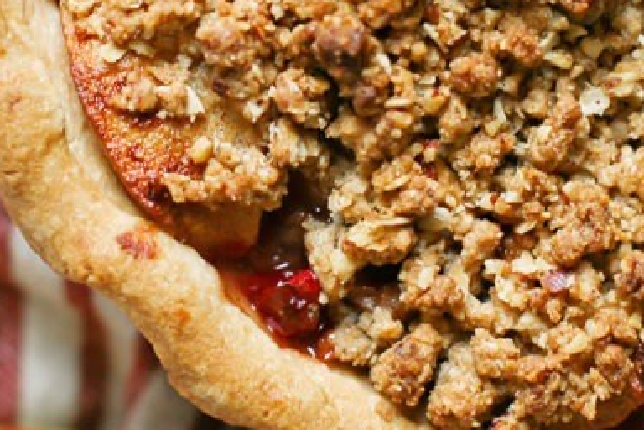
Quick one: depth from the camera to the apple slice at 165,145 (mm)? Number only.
376

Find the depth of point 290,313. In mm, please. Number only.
378

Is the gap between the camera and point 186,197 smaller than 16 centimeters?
no

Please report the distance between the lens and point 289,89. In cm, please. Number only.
37.1

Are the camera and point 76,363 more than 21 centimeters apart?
yes

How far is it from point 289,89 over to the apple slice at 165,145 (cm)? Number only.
2.0

